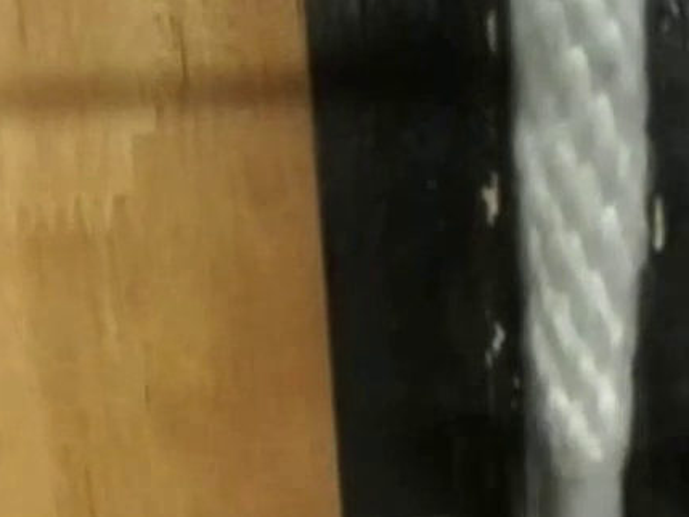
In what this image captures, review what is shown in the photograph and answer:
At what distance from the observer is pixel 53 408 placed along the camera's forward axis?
0.219m

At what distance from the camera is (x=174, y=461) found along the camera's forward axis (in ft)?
0.731

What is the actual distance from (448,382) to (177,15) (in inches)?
3.27

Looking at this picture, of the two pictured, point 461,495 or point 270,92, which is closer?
point 461,495

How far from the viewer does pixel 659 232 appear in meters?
0.160

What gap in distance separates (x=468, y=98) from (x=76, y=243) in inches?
3.40

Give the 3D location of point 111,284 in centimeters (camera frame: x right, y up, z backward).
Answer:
(-4.2, -0.5, -21.5)

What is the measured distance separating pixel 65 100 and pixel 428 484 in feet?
0.304

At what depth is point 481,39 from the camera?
0.509 ft

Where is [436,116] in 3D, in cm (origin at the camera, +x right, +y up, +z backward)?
(1.2, 1.9, -15.8)

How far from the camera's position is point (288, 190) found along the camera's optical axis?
21.4 cm

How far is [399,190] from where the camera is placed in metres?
0.161

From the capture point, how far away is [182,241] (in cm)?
21.4

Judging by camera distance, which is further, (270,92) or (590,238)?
(270,92)

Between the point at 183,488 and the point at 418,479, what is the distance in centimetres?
7.0

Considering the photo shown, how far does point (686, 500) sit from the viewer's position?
0.166 m

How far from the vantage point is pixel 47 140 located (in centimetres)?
20.9

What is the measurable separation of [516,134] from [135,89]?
7.9 centimetres

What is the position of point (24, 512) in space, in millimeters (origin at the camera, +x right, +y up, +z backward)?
(-60, -48, -223)

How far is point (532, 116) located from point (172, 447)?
0.339 feet
